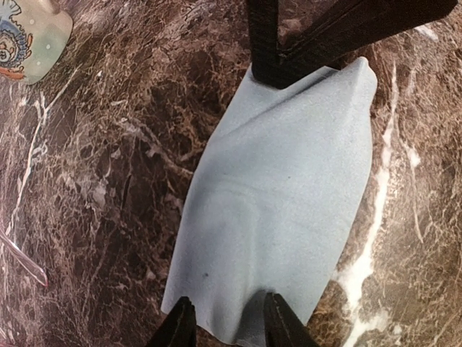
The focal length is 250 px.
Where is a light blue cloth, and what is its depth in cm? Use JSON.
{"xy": [281, 175], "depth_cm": 9.9}
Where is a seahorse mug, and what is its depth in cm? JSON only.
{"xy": [36, 29], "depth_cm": 12.2}
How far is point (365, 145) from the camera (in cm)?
9.3
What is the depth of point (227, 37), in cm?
11.7
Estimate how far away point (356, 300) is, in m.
0.086
